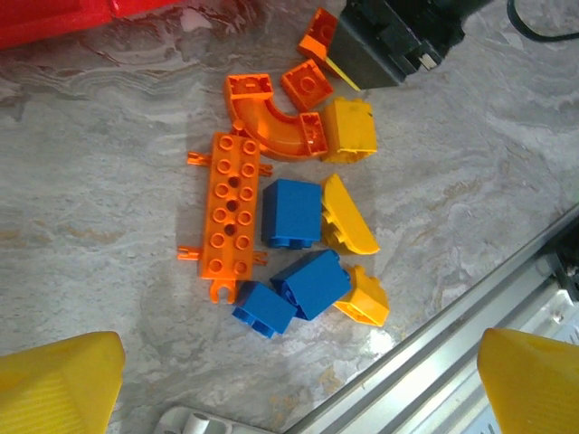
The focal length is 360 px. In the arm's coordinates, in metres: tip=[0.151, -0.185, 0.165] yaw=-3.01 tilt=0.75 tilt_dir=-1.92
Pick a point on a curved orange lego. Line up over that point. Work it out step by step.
Curved orange lego: at (286, 137)
Where the gripper would land: (206, 315)
Error right in the image: about 0.049 m
Error up in the image: about 0.126 m
Image right, in the arm's axes = (cos(yaw), sin(yaw)) = (cos(-3.01), sin(-3.01)) = (-0.991, -0.131)
Image up, in the arm's axes = (-sin(yaw), cos(yaw)) = (0.131, -0.991)
Move = error right * image right + error up * image up = 0.049 * (-0.991, -0.131) + 0.126 * (0.131, -0.991) = (-0.032, -0.131) m
Goal = tip + move = (0.151, -0.185) + (-0.032, -0.131) = (0.119, -0.316) m
Length of the move = sqrt((-0.032)^2 + (-0.131)^2) = 0.135 m
Lined up already (within 0.02 m)? 0.135 >= 0.02, so no
